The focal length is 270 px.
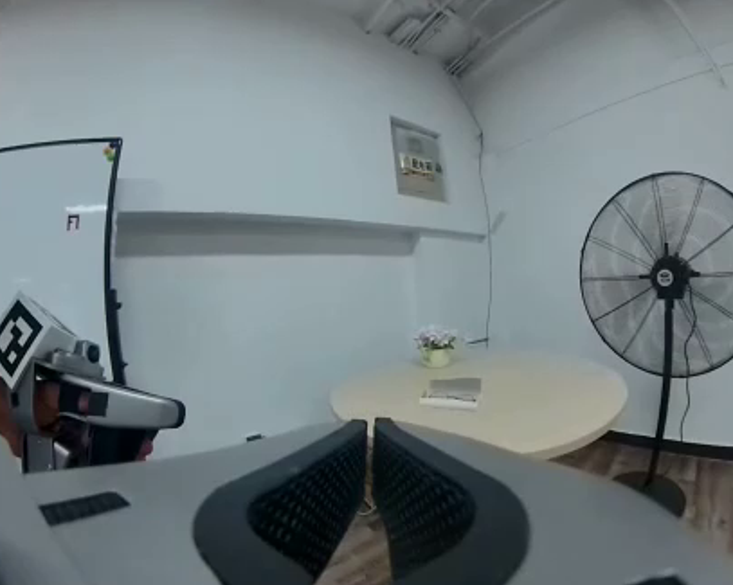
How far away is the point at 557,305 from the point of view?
5.375ft

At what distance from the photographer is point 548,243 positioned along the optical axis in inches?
65.68

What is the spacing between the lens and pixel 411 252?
1.817 m

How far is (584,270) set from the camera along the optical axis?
1022 mm

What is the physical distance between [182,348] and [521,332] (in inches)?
85.49

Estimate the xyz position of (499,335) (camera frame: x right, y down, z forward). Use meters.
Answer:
(1.073, 0.352, 2.040)

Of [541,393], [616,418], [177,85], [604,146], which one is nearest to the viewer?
[616,418]

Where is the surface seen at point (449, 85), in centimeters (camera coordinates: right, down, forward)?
(71.0, -181.3, 197.3)

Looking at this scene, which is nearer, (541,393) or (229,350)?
(541,393)

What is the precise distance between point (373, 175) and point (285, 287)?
808 mm

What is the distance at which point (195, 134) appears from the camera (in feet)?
3.398

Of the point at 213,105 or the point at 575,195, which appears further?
the point at 575,195

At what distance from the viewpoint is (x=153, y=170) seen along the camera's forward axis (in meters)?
0.948

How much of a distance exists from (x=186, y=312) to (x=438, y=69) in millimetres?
2636

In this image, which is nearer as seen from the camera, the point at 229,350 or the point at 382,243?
the point at 229,350

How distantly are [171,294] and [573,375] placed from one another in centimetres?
166.6

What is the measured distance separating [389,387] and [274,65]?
1.743 m

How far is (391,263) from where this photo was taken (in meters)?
1.732

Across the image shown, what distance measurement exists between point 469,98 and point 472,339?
6.943 ft

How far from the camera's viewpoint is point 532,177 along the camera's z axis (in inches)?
67.27

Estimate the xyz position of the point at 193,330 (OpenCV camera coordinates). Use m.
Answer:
(-0.811, 0.178, 1.157)

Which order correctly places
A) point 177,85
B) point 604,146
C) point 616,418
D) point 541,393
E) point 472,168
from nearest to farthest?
point 616,418 → point 541,393 → point 177,85 → point 604,146 → point 472,168

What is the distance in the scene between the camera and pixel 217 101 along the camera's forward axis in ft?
3.545
